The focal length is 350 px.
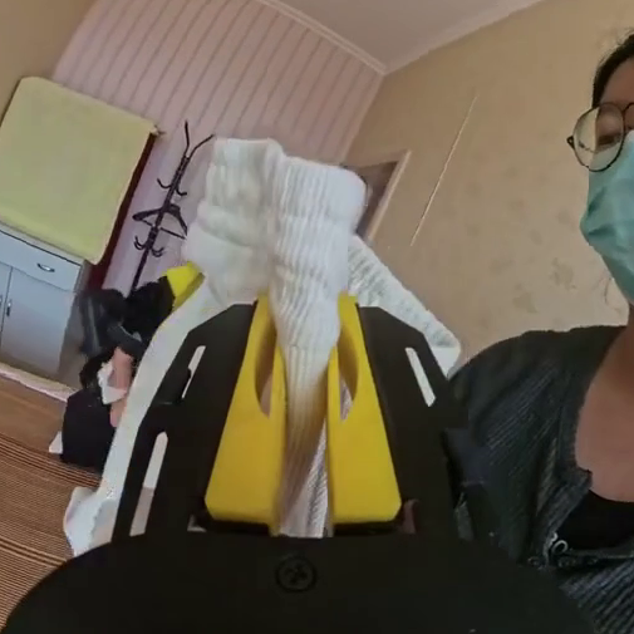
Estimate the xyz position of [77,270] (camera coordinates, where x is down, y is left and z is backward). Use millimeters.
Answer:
(-240, 1321, -1675)

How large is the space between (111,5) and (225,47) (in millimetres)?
927

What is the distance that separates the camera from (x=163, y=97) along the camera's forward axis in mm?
1958

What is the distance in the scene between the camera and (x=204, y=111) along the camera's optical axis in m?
2.09

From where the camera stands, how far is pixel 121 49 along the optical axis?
1739mm

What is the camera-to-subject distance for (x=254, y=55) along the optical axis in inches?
83.02

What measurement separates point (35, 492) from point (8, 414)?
11.92 inches

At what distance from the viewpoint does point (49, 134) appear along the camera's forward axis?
1.52m

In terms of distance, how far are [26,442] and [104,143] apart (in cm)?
170.0

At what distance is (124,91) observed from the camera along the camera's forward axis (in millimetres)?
1840

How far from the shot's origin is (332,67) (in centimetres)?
234.0

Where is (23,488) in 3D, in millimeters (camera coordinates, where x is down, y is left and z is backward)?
(441, 727, -640)

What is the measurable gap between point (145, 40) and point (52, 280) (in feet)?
5.64

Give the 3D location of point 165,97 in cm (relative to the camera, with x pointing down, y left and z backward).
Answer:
(-146.0, 102.4, -196.0)

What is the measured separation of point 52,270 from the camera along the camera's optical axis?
63.77 inches

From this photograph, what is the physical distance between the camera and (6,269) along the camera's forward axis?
4.988 feet

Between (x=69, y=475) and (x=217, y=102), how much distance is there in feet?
7.66

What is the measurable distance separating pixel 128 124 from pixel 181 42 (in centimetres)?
81.0
